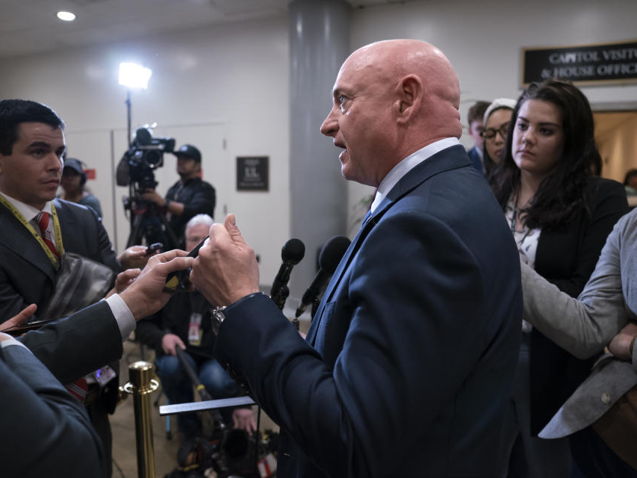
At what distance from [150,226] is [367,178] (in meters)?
2.36

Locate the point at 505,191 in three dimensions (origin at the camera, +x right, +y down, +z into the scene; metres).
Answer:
(0.71, -0.18, 1.72)

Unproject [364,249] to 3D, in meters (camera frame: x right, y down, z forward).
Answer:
(0.07, 0.02, 0.70)

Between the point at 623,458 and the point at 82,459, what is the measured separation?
3.77 ft

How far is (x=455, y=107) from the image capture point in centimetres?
87

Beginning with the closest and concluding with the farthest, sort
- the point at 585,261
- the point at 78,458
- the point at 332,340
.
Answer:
the point at 78,458 < the point at 332,340 < the point at 585,261

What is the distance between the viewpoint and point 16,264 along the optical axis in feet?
4.49

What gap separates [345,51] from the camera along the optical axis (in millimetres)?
4687

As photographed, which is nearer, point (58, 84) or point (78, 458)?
point (78, 458)

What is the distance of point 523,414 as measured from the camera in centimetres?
146

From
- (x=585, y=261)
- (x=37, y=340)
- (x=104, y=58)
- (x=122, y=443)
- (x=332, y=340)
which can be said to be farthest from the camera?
(x=104, y=58)

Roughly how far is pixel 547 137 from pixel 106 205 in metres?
6.16

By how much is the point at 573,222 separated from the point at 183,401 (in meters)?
2.19

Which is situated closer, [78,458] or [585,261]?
[78,458]

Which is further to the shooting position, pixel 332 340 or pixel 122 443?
pixel 122 443

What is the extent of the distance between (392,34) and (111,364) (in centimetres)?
430

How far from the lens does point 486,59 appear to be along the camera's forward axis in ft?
14.6

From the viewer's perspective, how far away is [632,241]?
114 centimetres

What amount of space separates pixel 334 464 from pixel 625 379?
0.82m

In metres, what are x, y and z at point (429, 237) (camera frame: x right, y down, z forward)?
(0.16, 0.00, 0.66)

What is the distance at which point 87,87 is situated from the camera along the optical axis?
20.7 feet

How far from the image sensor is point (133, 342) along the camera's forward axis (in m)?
3.96

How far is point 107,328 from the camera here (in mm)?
991
